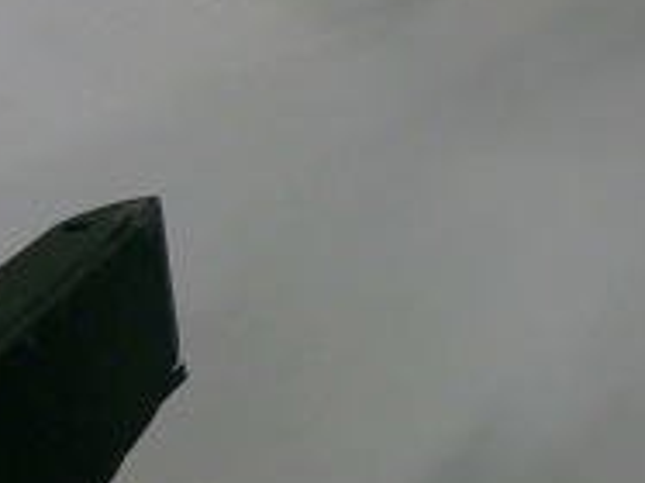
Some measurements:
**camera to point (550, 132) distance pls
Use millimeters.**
About 206 mm from the camera.

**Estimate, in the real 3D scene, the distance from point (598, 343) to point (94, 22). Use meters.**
About 0.204 m.

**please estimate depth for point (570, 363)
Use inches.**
The depth is 6.3 in.

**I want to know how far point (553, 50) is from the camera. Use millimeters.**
Close to 228 mm.

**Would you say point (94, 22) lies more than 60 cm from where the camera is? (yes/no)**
no

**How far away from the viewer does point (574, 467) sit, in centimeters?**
Looks like 14.7 cm.

